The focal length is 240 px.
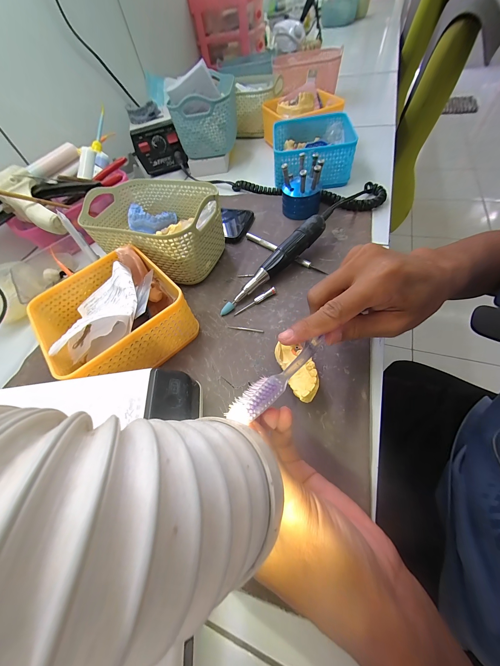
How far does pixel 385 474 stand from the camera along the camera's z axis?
391mm

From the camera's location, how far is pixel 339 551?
114 mm

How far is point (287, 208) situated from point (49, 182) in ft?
1.219

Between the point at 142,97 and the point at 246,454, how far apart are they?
34.85 inches

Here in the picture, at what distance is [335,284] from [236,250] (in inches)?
8.23

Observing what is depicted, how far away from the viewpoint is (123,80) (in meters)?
0.590

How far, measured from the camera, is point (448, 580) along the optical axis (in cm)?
30.6

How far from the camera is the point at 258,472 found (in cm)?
9.2

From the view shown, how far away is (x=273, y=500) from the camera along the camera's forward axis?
0.090 metres

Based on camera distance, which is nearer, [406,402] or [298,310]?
[298,310]

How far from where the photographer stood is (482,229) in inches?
70.83

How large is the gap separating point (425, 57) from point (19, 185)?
133.7cm

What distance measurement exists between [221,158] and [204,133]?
0.052 m

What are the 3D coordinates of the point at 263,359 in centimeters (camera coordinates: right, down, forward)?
(1.5, 2.8, 25.1)

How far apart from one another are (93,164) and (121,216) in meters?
0.160

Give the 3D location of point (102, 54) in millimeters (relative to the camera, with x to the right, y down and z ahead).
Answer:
(-343, -648, 553)

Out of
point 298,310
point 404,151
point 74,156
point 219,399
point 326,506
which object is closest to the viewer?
point 326,506

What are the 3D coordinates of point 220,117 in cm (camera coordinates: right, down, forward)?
(-5.1, -37.8, 41.6)

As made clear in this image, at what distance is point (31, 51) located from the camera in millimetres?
433

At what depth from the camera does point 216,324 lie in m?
0.284

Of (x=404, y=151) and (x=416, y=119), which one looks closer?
(x=416, y=119)

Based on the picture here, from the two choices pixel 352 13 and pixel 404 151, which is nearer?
pixel 404 151

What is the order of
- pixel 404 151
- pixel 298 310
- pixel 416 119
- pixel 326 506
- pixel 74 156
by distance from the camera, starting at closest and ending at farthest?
1. pixel 326 506
2. pixel 298 310
3. pixel 74 156
4. pixel 416 119
5. pixel 404 151
